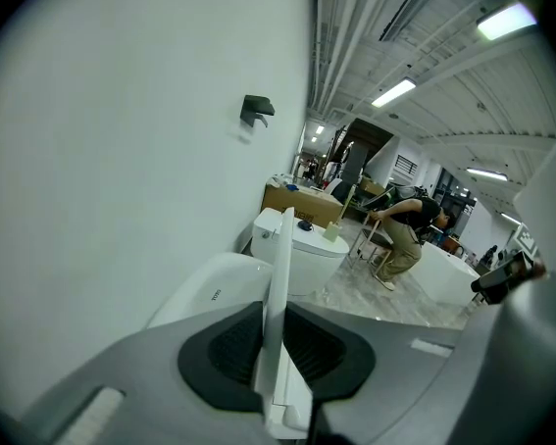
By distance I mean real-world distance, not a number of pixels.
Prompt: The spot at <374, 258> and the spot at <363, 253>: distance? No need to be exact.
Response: approximately 18 centimeters

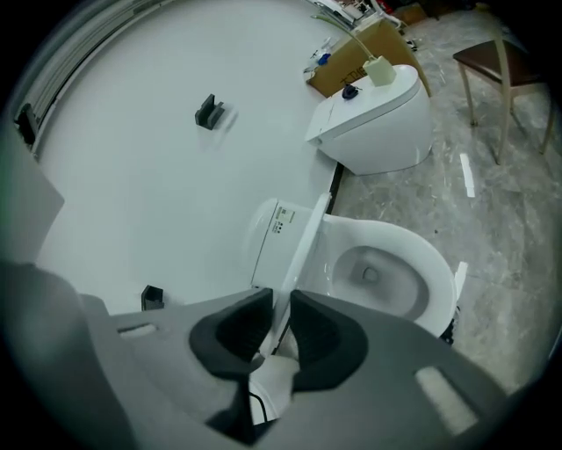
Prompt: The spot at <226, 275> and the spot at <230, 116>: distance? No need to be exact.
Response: approximately 98 centimeters

